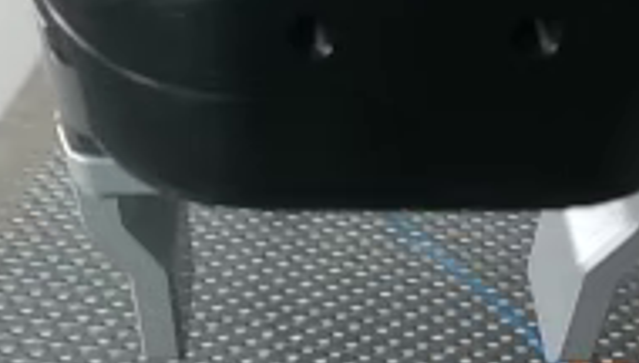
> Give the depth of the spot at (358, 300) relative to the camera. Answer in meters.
That's 0.752 meters.
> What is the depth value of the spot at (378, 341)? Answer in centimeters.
Roughly 71.7 centimeters from the viewpoint.
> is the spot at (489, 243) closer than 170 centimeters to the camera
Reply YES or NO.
YES
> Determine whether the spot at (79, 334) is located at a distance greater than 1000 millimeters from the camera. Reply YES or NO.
NO
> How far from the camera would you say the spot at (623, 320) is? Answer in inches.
Depth: 29.9 inches.
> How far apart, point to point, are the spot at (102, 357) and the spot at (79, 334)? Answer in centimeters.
~3.0 centimeters
